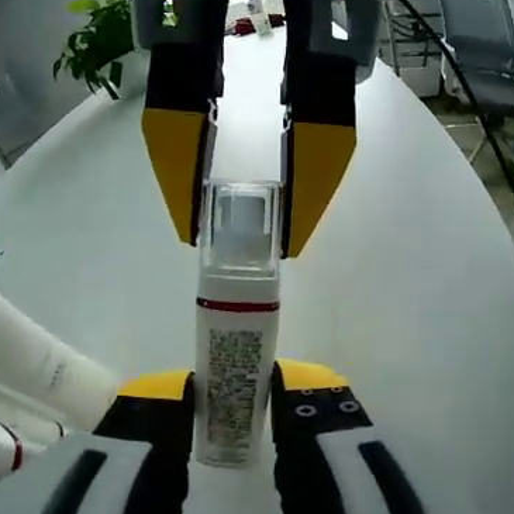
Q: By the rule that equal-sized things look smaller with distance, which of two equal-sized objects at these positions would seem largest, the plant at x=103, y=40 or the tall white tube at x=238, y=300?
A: the tall white tube
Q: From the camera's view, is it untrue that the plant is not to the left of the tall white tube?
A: yes
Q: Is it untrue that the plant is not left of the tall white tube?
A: yes
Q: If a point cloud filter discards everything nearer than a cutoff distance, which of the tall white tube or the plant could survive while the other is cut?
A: the plant
